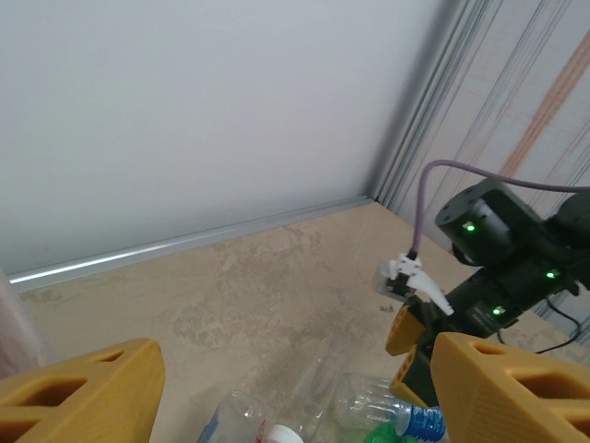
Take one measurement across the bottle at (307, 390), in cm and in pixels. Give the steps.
Physical span ≈ 4.5 cm
Edges: (296, 385), (329, 401)
Apparent span = √((329 - 296)² + (401 - 385)²) = 37 px
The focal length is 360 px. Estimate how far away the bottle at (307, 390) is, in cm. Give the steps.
Distance from the camera = focal length · physical span / apparent span = 360 · 4.5 / 37 = 43.8 cm
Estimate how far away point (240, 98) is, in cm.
63.7
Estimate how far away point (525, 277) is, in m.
0.331
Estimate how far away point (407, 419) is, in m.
0.412
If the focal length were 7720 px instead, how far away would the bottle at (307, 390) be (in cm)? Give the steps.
Distance from the camera = focal length · physical span / apparent span = 7720 · 4.5 / 37 = 938.9 cm
